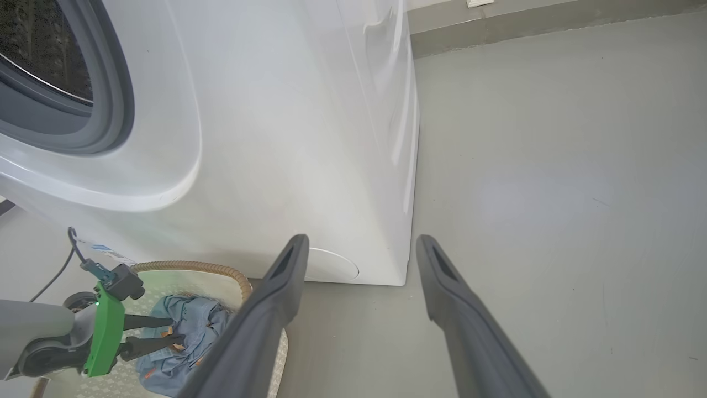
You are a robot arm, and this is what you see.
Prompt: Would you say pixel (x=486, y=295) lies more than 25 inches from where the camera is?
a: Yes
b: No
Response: b

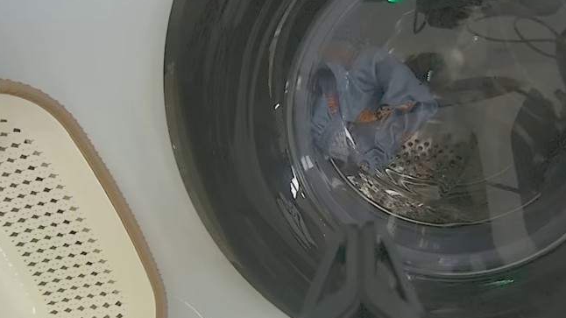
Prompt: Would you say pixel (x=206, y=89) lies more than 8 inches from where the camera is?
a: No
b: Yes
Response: b

